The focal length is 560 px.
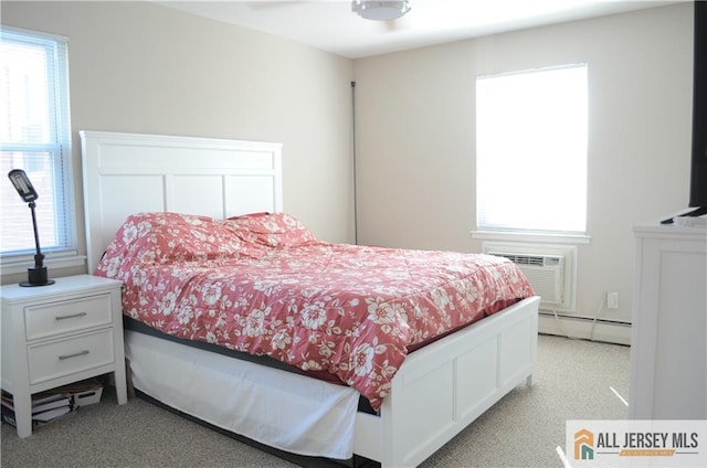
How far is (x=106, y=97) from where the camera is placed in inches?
138

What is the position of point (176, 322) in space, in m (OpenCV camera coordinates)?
(-0.88, 0.44, 2.81)

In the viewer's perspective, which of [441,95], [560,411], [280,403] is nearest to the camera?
[280,403]

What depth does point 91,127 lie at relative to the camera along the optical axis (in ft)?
11.2

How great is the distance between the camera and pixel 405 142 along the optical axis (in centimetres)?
512

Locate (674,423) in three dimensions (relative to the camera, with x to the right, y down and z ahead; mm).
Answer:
(974, 575, 1713)

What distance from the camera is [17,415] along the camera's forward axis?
8.80 feet

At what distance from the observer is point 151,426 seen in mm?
2793

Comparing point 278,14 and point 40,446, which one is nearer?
point 40,446

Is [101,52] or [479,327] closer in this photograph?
[479,327]

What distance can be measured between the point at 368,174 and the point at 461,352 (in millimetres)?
3058

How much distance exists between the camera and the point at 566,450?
8.27 feet

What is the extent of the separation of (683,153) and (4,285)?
4292 mm

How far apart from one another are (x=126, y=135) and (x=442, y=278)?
7.16 feet

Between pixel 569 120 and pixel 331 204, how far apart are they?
2.17 metres

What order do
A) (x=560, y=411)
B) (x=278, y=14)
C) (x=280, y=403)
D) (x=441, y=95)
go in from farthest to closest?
(x=441, y=95), (x=278, y=14), (x=560, y=411), (x=280, y=403)

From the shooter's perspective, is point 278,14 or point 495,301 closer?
point 495,301

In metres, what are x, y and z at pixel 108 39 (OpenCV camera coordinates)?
(-1.52, -1.21, 3.50)

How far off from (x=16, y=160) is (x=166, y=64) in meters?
1.18

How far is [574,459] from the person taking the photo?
245 cm

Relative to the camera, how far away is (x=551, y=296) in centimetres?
434

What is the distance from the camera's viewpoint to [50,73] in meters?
3.26

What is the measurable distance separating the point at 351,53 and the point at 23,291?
3475 mm
